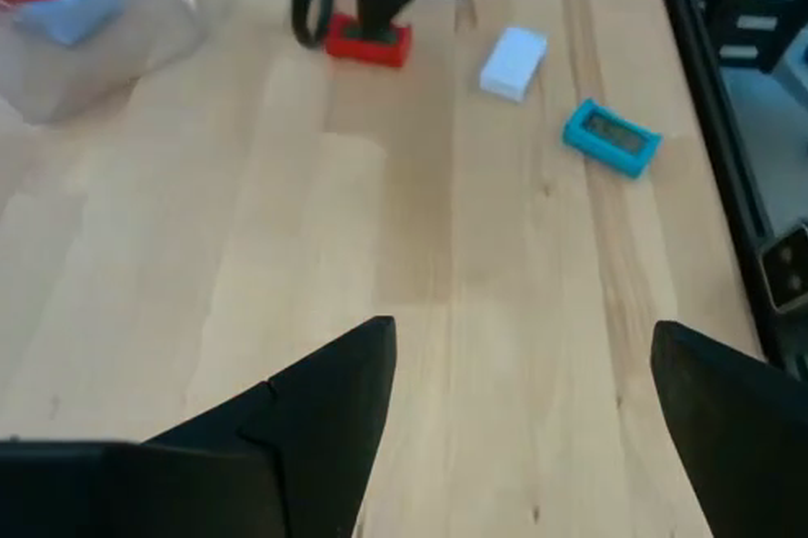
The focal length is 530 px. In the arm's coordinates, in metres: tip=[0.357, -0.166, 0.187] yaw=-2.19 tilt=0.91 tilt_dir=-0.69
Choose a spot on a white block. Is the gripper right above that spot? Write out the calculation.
White block: at (517, 56)
Spot straight below the gripper: (458, 483)
Gap right in the picture ≈ 0.038 m
Gap up in the picture ≈ 0.300 m
Picture right, in the arm's axes = (cos(yaw), sin(yaw)) = (cos(-2.19), sin(-2.19)) = (-0.580, -0.814)
Picture up, in the arm's axes = (-sin(yaw), cos(yaw)) = (0.814, -0.580)
Move = gap right × picture right + gap up × picture up = 0.038 × (-0.580, -0.814) + 0.300 × (0.814, -0.580) = (0.222, -0.205) m
New position = tip + move = (0.357, -0.166) + (0.222, -0.205) = (0.579, -0.371) m
Distance to move = √(0.222² + (-0.205)²) = 0.302 m
Lined up (within 0.02 m)? 0.302 ≥ 0.02, so no
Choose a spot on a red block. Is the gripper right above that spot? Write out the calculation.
Red block: at (375, 53)
Spot straight below the gripper: (458, 483)
Gap right in the picture ≈ -0.070 m
Gap up in the picture ≈ 0.302 m
Picture right, in the arm's axes = (cos(yaw), sin(yaw)) = (cos(-2.19), sin(-2.19)) = (-0.580, -0.814)
Picture up, in the arm's axes = (-sin(yaw), cos(yaw)) = (0.814, -0.580)
Move = gap right × picture right + gap up × picture up = -0.070 × (-0.580, -0.814) + 0.302 × (0.814, -0.580) = (0.286, -0.118) m
New position = tip + move = (0.357, -0.166) + (0.286, -0.118) = (0.643, -0.284) m
Distance to move = √(0.286² + (-0.118)²) = 0.309 m
Lined up (within 0.02 m)? 0.309 ≥ 0.02, so no
